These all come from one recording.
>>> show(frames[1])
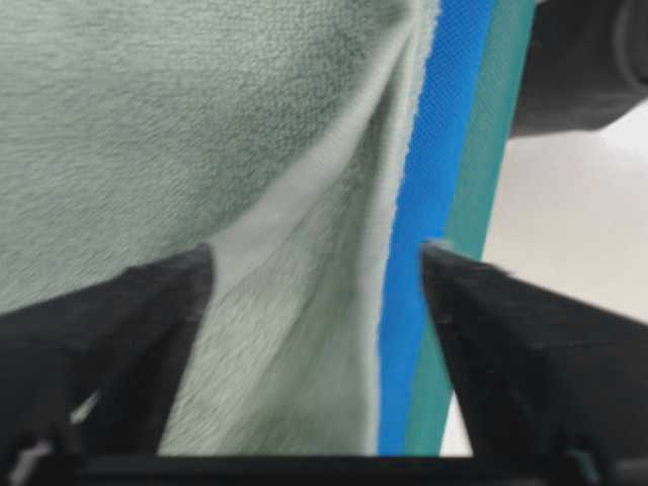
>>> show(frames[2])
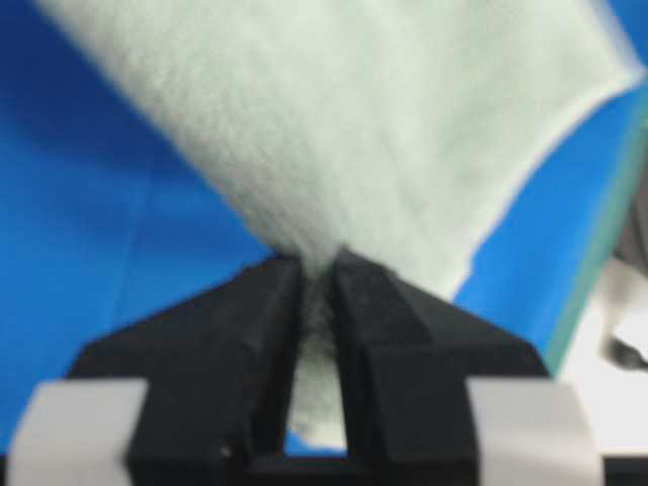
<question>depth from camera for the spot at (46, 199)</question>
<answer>0.27m</answer>
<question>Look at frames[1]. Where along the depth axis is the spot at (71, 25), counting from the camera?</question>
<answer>0.19m</answer>
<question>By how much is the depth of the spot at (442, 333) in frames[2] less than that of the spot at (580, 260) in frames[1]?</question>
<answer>0.15m</answer>
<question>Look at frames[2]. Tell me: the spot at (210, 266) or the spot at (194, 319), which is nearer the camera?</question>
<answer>The spot at (194, 319)</answer>
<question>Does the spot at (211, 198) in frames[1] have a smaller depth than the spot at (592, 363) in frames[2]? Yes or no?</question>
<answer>Yes</answer>
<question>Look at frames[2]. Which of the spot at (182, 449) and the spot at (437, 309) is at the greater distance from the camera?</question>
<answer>The spot at (437, 309)</answer>
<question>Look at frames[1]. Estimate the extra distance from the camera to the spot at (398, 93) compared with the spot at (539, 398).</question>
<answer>0.09m</answer>
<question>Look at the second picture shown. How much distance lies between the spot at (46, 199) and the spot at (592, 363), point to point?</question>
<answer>0.31m</answer>
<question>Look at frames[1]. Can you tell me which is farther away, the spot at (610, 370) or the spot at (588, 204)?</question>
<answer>The spot at (588, 204)</answer>
